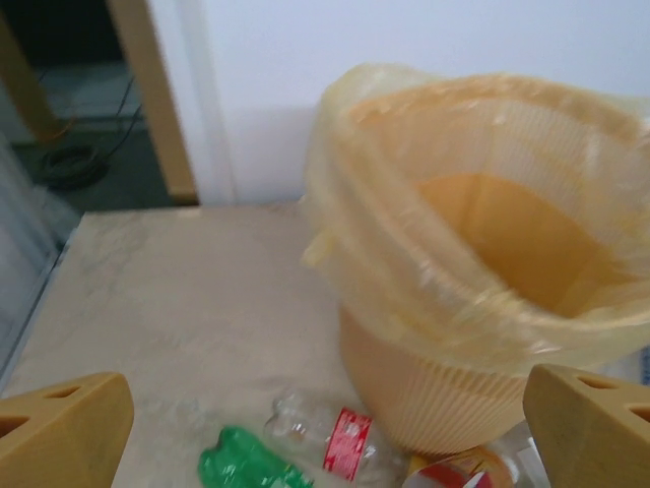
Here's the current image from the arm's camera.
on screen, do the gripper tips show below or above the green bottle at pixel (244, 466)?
Above.
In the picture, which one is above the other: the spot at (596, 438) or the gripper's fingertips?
The gripper's fingertips.
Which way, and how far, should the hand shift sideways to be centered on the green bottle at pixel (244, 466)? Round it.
0.07m left.
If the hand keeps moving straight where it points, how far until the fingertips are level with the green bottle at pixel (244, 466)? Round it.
0.17m.
